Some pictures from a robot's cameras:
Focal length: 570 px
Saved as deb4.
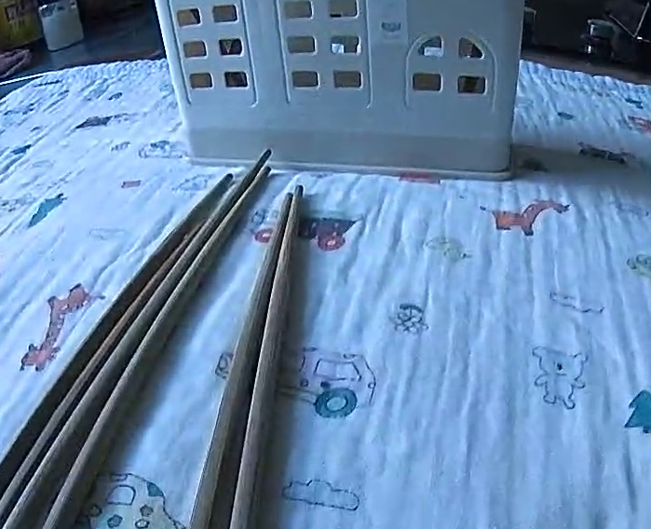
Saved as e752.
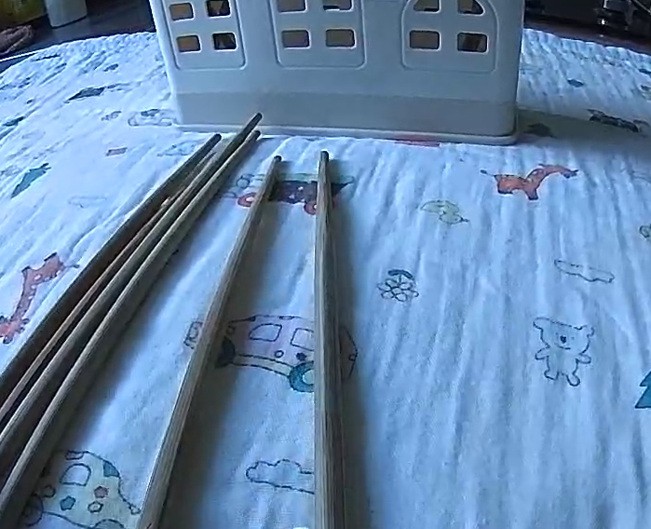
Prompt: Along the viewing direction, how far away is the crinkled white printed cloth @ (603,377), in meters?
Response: 0.154 m

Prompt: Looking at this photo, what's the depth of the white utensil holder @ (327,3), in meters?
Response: 0.255 m

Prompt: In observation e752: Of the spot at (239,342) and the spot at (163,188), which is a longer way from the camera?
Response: The spot at (163,188)

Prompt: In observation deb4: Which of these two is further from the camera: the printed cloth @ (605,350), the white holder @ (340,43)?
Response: The white holder

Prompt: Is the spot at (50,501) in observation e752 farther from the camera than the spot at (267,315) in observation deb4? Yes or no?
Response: No

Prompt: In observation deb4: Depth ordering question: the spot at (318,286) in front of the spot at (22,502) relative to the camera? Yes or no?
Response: No

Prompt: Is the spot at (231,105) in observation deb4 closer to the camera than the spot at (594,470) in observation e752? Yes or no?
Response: No

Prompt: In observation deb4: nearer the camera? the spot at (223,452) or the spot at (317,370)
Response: The spot at (223,452)

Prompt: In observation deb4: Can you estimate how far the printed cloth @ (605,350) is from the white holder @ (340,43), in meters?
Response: 0.188 m

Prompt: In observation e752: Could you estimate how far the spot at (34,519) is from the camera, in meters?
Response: 0.129 m

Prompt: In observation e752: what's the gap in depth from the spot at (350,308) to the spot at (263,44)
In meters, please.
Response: 0.093 m

